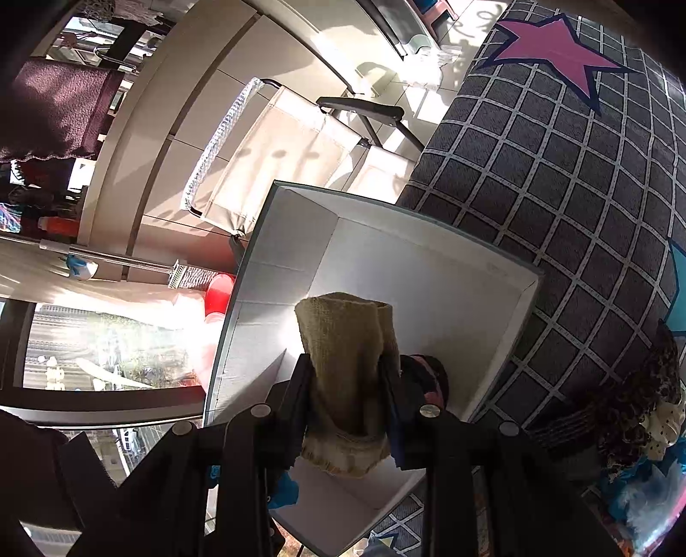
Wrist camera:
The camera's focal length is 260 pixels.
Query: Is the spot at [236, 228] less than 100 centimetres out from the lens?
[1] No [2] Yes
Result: [2] Yes
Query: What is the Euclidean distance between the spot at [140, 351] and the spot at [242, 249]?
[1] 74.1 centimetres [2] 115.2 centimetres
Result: [1] 74.1 centimetres
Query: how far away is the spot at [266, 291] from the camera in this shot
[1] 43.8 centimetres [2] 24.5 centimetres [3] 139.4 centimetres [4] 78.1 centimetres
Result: [2] 24.5 centimetres
